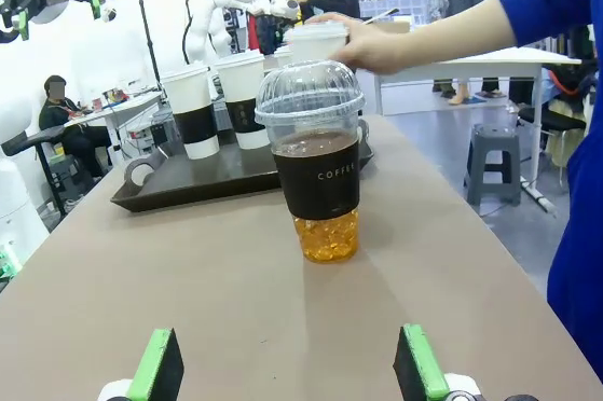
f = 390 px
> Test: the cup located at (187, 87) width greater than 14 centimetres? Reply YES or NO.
NO.
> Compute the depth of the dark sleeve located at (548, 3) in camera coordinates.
I'd estimate 35.2 centimetres.
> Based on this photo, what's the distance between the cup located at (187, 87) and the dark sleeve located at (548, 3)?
approx 56.9 centimetres
